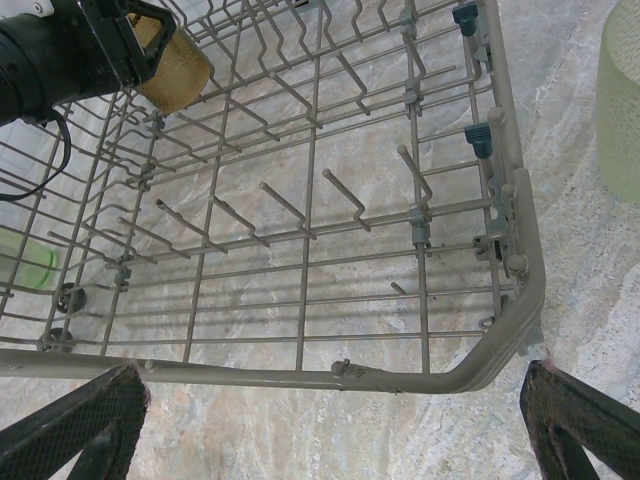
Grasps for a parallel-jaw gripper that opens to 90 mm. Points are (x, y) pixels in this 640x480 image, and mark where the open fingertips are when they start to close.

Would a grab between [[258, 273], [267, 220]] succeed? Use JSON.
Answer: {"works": false, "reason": "off_balance"}

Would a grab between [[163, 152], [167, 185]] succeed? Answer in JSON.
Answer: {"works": true}

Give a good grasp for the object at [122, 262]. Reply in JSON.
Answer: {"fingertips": [[158, 276], [170, 230]]}

